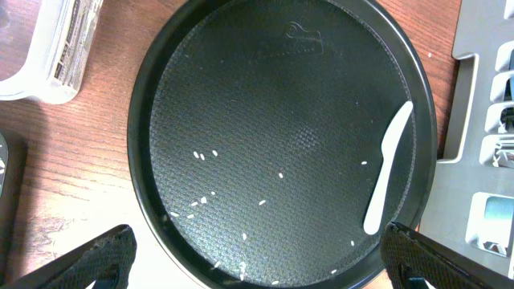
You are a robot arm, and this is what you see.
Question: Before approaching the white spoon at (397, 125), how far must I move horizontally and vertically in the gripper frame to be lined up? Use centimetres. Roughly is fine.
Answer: right 18 / down 5

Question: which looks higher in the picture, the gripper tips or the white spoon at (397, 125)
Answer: the white spoon at (397, 125)

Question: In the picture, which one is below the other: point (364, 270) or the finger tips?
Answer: point (364, 270)

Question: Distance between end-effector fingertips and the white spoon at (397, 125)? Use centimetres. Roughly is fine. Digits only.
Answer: 30

